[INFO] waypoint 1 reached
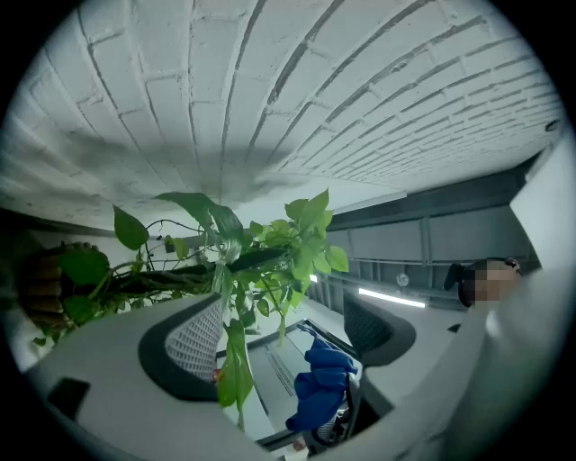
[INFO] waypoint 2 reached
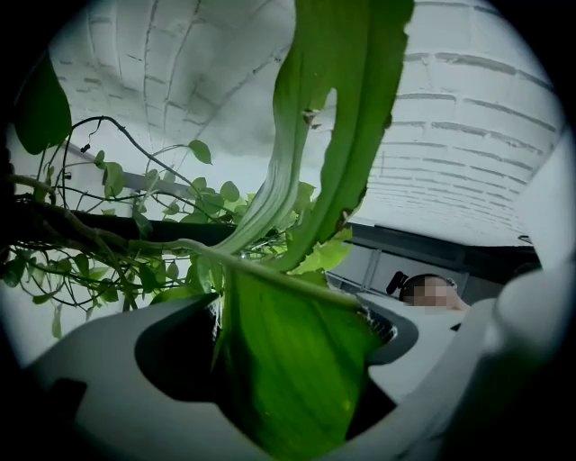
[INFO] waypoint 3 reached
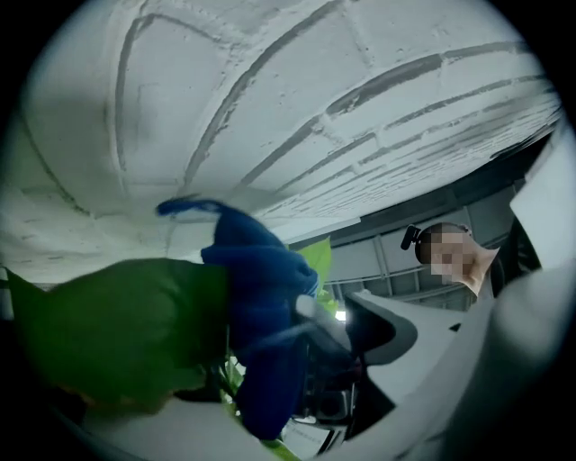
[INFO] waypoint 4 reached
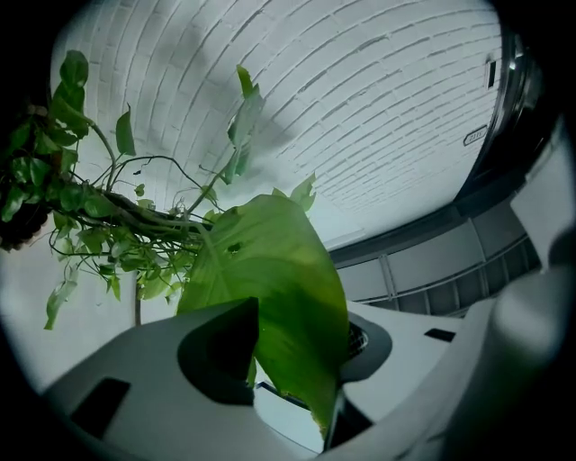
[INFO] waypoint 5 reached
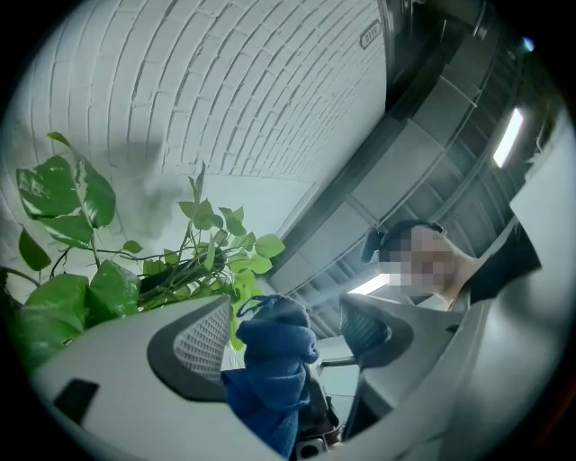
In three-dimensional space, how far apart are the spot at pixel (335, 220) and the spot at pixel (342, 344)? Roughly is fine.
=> It's about 276 cm.
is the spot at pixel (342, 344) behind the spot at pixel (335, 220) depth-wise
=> Yes
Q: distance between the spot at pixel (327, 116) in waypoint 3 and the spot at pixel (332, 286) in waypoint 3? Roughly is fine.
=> Just about 276 cm.
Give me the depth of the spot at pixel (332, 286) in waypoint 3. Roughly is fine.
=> Roughly 243 cm.
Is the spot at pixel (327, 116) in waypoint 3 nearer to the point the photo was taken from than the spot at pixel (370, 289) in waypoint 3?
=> Yes
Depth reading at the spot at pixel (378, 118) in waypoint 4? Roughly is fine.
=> 41 cm or so.
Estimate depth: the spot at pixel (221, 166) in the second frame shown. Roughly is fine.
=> It's about 70 cm away.
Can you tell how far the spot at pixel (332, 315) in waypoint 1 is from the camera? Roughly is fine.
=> Close to 314 cm.
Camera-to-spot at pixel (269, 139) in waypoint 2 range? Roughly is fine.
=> Somewhere near 37 cm.
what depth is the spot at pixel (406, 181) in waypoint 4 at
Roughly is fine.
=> It's about 80 cm away.
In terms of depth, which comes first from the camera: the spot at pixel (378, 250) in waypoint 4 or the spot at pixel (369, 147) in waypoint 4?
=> It's the spot at pixel (369, 147) in waypoint 4.
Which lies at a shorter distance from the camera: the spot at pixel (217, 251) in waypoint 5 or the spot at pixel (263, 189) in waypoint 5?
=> It's the spot at pixel (217, 251) in waypoint 5.
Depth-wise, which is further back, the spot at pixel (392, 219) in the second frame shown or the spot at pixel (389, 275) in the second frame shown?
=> The farther one is the spot at pixel (389, 275) in the second frame shown.
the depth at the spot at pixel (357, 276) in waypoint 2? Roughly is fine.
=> The camera is 180 cm from the spot at pixel (357, 276) in waypoint 2.
